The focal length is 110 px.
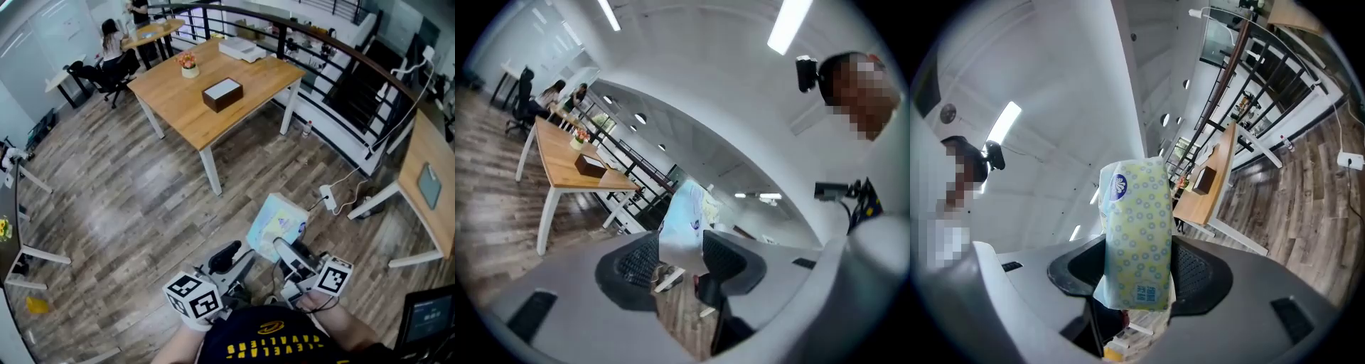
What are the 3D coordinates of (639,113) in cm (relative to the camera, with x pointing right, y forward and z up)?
(-158.0, 338.7, 244.9)

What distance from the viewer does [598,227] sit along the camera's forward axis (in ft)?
3.669

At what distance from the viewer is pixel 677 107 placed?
1.713 meters

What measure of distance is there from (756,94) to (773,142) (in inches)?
36.88

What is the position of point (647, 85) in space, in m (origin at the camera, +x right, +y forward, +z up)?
(-0.776, 1.829, 2.074)

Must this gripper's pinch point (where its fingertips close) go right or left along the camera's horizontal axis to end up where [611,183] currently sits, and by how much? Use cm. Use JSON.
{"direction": "left", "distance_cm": 61.4}

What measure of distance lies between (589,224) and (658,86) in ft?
8.963

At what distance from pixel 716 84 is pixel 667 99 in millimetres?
1040

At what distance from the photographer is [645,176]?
21.413 ft

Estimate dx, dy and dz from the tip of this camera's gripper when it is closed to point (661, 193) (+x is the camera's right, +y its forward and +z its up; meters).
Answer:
(-1.288, 6.215, -0.696)

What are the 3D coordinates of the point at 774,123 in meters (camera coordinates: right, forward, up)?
(1.660, 1.463, 1.026)

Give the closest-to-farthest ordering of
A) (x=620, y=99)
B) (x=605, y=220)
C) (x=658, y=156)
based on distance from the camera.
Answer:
(x=605, y=220) < (x=620, y=99) < (x=658, y=156)

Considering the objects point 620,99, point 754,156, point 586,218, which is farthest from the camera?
point 620,99

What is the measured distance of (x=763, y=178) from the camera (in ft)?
5.550

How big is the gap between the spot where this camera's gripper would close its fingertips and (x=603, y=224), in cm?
161.7

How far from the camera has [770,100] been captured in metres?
1.371

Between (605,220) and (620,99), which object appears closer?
(605,220)

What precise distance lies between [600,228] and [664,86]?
2776 millimetres

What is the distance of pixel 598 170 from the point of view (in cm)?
64.9

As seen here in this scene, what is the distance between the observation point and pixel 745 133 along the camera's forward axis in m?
1.614

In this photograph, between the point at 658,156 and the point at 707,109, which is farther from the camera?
the point at 658,156

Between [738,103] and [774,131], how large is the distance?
33.04 inches

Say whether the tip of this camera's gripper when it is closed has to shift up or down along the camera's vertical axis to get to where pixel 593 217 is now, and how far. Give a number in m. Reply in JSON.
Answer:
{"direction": "down", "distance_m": 0.457}

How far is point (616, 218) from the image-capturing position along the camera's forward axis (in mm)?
1486

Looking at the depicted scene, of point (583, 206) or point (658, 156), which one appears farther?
point (658, 156)

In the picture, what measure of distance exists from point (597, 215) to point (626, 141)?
7.149 m

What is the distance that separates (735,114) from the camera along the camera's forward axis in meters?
1.643
